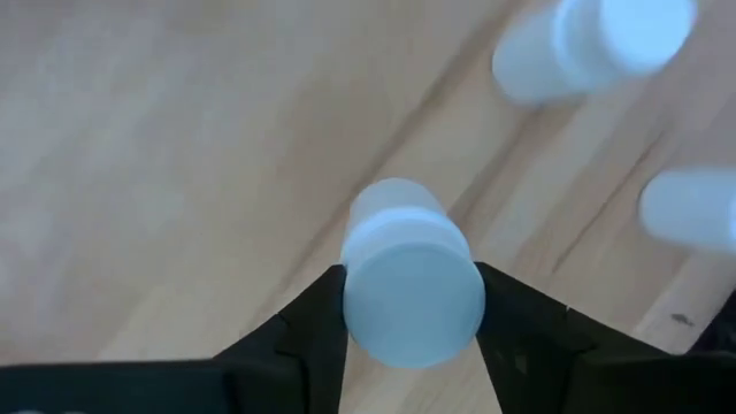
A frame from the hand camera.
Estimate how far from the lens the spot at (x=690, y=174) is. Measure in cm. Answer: 19.4 centimeters
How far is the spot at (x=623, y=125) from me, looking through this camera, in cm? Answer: 20.5 centimeters
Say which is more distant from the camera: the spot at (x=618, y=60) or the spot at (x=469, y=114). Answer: the spot at (x=469, y=114)
